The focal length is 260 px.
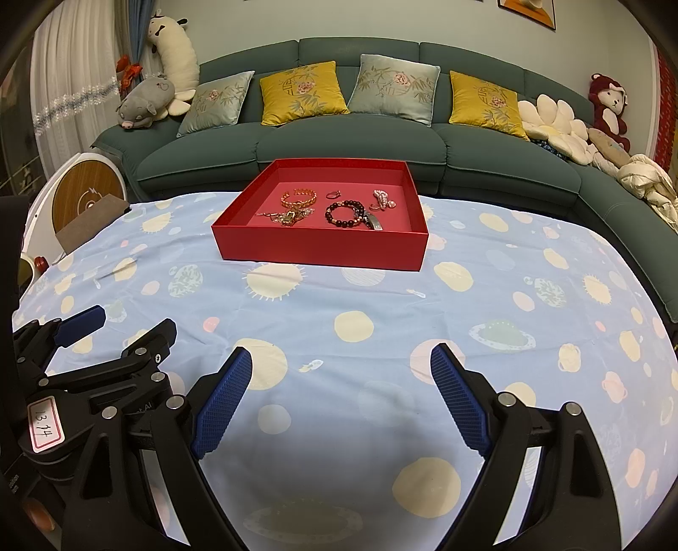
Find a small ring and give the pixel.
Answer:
[332, 194]

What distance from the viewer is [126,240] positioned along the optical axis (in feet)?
1.16

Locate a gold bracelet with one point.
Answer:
[298,198]

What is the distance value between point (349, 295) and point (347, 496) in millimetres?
178

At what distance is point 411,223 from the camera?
1.110 feet

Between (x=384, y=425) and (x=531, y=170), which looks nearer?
(x=384, y=425)

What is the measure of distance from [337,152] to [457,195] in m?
0.48

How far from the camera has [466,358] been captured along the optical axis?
0.635ft

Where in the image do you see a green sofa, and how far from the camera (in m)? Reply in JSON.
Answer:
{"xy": [360, 144], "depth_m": 0.820}

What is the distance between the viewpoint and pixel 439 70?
0.96 m

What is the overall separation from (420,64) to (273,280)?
4.418 ft

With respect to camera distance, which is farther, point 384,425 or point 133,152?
point 133,152

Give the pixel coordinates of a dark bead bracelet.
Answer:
[345,213]

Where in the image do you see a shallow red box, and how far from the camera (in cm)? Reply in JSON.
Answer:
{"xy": [318, 250], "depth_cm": 27.2}

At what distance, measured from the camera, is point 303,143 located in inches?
33.20

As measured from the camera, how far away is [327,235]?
25.7cm

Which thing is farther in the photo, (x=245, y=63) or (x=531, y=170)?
(x=245, y=63)

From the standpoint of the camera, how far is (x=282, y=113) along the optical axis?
103.0 cm

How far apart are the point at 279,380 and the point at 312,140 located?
2.826ft

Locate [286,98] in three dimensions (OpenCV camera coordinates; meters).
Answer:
(-0.253, -0.838, 1.020)

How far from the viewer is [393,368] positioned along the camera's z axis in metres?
0.19

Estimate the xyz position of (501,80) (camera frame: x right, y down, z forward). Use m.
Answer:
(0.948, -1.135, 0.978)
